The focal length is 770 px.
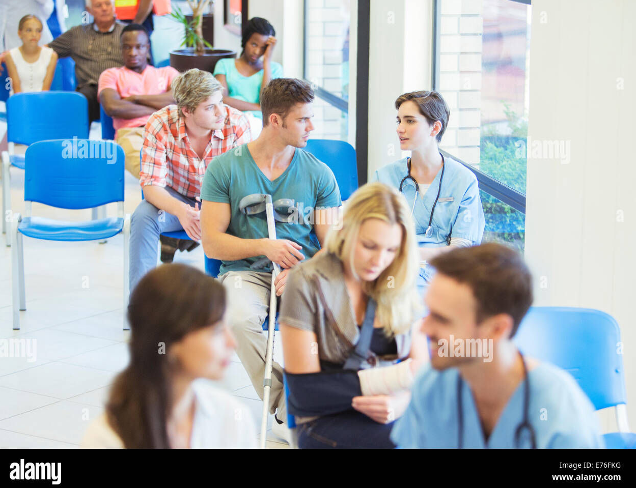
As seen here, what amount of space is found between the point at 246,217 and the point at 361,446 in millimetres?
1358

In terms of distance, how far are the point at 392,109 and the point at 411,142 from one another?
1432mm

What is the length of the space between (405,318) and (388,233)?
0.73ft

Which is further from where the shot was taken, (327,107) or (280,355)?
(327,107)

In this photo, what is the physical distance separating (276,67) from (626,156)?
4316mm

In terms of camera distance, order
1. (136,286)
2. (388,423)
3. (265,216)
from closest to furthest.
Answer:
(136,286), (388,423), (265,216)

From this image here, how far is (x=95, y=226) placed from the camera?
414 cm

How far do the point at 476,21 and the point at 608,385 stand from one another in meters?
2.52

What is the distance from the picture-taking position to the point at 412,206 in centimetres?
304

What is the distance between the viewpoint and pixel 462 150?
418cm

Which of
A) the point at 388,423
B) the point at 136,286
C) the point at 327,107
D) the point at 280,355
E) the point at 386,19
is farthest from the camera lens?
the point at 327,107

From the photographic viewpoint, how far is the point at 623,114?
235 cm

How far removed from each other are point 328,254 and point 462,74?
2598 millimetres

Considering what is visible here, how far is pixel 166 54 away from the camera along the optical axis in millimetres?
8484

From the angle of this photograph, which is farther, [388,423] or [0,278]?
[0,278]

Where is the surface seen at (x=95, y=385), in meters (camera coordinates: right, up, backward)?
(-0.94, -0.60, -3.26)

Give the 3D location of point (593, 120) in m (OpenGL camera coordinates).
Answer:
(0.88, 0.39, -2.45)

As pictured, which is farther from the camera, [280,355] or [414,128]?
[280,355]

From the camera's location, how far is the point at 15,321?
12.7ft

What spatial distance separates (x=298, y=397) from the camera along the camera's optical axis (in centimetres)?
182

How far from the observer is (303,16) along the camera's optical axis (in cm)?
722

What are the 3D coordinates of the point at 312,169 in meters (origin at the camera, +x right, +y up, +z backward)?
(-0.02, 0.29, -3.01)

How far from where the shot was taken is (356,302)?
1822mm
